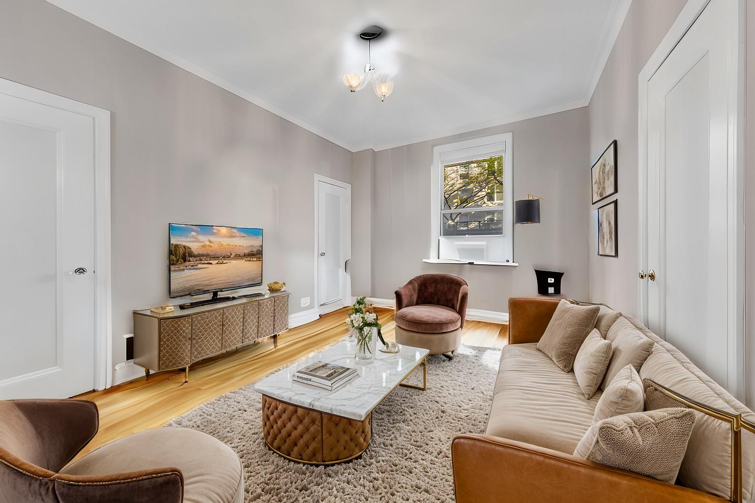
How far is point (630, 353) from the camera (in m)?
1.49
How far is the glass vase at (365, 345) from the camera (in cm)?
221.5
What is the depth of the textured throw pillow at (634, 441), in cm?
84.6
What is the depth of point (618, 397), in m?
1.06
